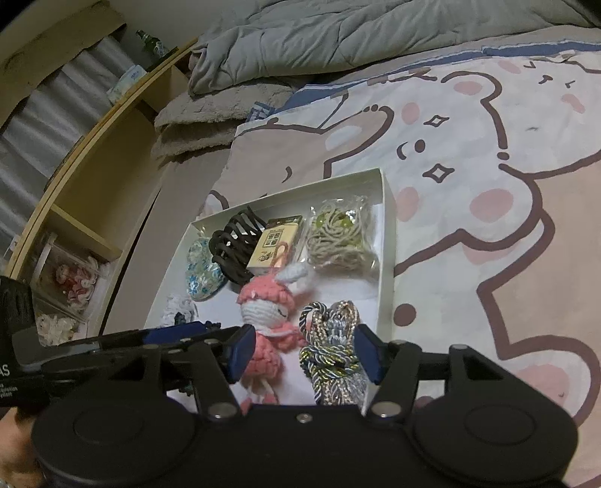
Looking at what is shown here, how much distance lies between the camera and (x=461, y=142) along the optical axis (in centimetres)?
27.4

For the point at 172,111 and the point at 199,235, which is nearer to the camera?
the point at 199,235

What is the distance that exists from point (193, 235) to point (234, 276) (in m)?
0.15

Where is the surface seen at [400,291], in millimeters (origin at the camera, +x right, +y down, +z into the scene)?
(82, 27, 234)

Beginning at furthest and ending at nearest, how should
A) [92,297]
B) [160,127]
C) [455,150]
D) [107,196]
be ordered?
[107,196]
[160,127]
[92,297]
[455,150]

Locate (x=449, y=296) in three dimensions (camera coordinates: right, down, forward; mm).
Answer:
(116, 29, 207)

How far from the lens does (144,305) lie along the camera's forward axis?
1.620 feet

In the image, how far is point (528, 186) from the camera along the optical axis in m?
0.20

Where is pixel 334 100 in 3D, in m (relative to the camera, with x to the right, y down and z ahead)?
(0.053, -0.300, 0.459)

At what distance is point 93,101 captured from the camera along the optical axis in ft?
2.49

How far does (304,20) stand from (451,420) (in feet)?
2.66

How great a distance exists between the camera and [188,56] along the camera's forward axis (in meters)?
0.86

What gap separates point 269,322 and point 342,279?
81 millimetres

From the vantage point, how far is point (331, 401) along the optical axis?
0.19 m

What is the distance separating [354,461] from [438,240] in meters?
0.23

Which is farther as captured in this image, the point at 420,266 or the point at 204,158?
the point at 204,158

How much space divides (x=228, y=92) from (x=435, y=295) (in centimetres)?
67.0

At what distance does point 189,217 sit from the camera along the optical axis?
57.9 cm

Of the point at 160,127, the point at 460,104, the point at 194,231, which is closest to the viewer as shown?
the point at 460,104

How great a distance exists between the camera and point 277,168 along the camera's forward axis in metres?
0.47

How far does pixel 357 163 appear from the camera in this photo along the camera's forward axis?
36.0cm

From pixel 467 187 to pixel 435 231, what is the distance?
0.06 meters

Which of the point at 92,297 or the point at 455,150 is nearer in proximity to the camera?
the point at 455,150
